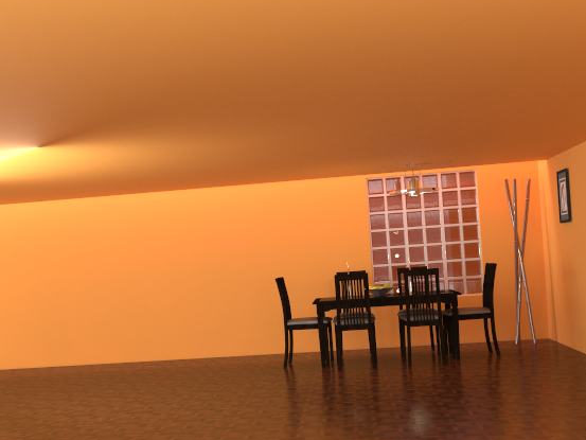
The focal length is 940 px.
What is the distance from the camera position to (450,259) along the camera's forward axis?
9.50 m

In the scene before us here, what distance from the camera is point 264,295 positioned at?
31.5 feet

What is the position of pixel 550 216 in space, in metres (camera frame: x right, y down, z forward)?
(2.40, -0.02, 9.03)

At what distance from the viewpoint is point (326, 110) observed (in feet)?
16.2

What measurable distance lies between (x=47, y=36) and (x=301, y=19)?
2.63 feet

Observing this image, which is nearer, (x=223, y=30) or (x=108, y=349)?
(x=223, y=30)

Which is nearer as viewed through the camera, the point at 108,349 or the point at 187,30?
the point at 187,30

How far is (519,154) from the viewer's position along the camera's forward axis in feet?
27.1

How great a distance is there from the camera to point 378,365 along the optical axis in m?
8.07

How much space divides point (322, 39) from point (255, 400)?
3.68 m

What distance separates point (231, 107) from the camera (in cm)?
458

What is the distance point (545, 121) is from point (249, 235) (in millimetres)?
4124

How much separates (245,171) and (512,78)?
12.1 ft

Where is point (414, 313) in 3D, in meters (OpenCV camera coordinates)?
(1.01, 0.78, 7.90)

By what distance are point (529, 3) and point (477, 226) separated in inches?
258

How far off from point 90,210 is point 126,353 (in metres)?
1.54

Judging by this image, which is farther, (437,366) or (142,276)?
(142,276)

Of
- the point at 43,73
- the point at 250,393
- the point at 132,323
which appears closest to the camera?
the point at 43,73

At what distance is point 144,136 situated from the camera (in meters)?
5.31

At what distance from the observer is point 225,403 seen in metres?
6.40

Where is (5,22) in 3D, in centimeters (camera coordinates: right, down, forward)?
(-84, -58, 274)

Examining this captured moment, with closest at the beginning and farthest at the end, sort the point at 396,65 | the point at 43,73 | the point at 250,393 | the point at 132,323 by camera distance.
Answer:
1. the point at 43,73
2. the point at 396,65
3. the point at 250,393
4. the point at 132,323

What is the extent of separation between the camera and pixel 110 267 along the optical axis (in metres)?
9.69
